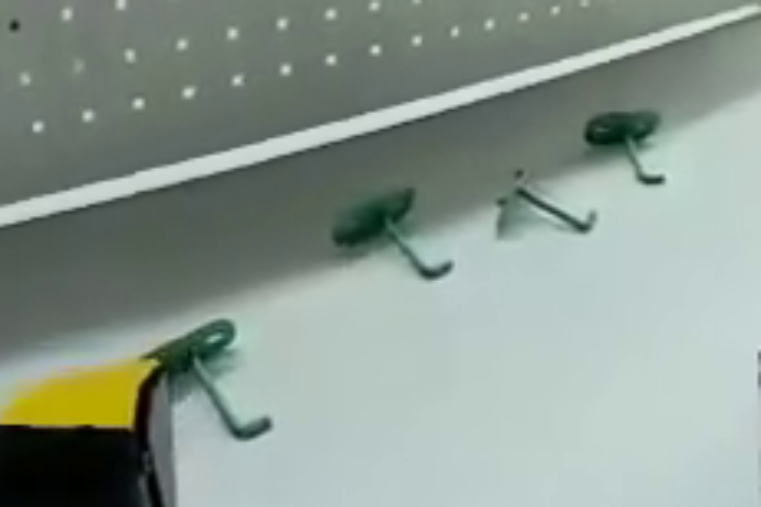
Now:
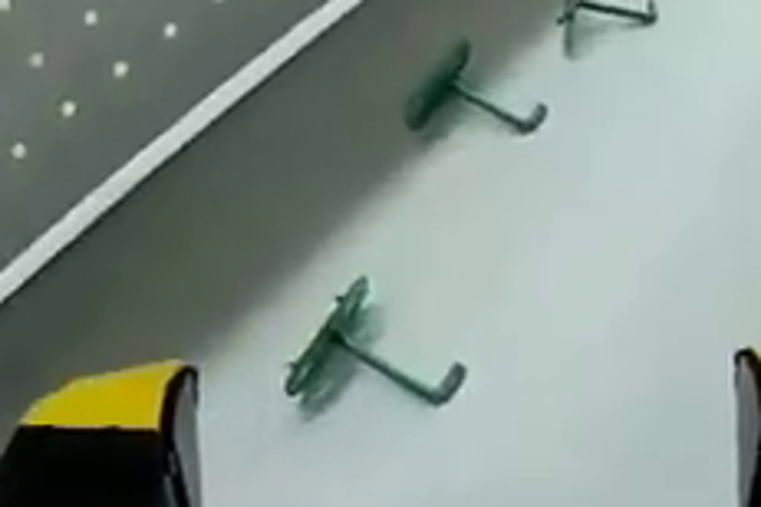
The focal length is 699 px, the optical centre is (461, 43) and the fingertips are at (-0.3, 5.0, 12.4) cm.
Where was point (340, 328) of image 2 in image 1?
[196, 352]
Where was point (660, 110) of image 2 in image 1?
[548, 301]
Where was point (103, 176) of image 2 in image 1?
[92, 179]
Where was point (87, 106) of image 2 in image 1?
[101, 120]
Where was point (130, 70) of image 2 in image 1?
[145, 108]
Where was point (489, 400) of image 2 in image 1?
[281, 453]
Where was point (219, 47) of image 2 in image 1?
[221, 123]
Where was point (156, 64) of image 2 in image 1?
[166, 113]
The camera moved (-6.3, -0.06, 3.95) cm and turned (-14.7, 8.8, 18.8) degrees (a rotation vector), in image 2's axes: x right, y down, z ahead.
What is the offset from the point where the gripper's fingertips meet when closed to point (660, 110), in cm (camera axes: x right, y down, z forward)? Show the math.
Same point in image 1: (548, 301)
Lens distortion: small
Corrected for the turn = (548, 301) rotated by (14.7, -8.8, -18.8) degrees = (485, 90)
Parallax in x = 485 - 660 = -175 px
Pixels from centre = 485 - 461 = 24 px
Depth = (focal length · move right - pixels from centre · move ahead) / parallax = (699 · (-6.3) - 24 · 3.95) / (-175) = (-4403.7 - 94.8) / (-175) = -4498.5 / (-175) = 25.7 cm
Right of the camera ≈ 7.6 cm
Down from the camera ≈ 2.5 cm
From the fingertips = (right, down, depth) - fingertips = (7.6, 2.5, 25.7) - (-0.3, 5.0, 12.4) = (7.9, -2.5, 13.3) cm
Between the fingers? no
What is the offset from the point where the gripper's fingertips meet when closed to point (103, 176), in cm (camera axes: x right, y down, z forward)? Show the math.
Same point in image 1: (92, 179)
Lens distortion: large, but it mostly cancels out here
Corrected for the turn = (92, 179) rotated by (14.7, -8.8, -18.8) degrees = (2, 140)
Parallax in x = 2 - 103 = -101 px
Pixels from centre = 2 - 461 = -459 px
Depth = (focal length · move right - pixels from centre · move ahead) / parallax = (699 · (-6.3) - (-459) · 3.95) / (-101) = (-4403.7 - (-1813.05)) / (-101) = -2590.65 / (-101) = 25.7 cm
Right of the camera ≈ -14.8 cm
Down from the camera ≈ 5.4 cm
From the fingertips = (right, down, depth) - fingertips = (-14.8, 5.4, 25.7) - (-0.3, 5.0, 12.4) = (-14.5, 0.4, 13.3) cm
Between the fingers? no
